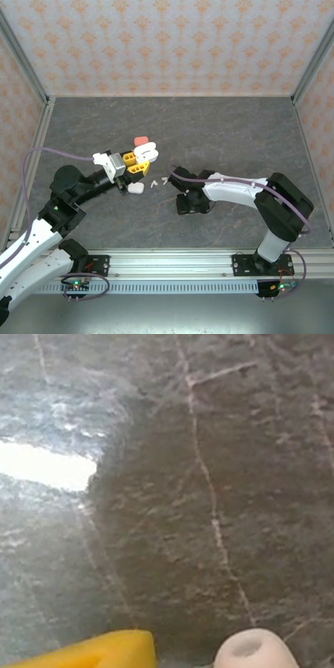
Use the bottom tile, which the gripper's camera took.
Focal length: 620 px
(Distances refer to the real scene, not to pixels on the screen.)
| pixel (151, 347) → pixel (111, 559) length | 3 cm |
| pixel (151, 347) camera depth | 8 cm |
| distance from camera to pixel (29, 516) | 10 cm |
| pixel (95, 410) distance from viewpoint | 9 cm |
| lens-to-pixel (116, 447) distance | 9 cm |
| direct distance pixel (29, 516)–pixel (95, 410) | 2 cm |
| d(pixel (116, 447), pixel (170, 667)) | 4 cm |
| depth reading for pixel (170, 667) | 10 cm |
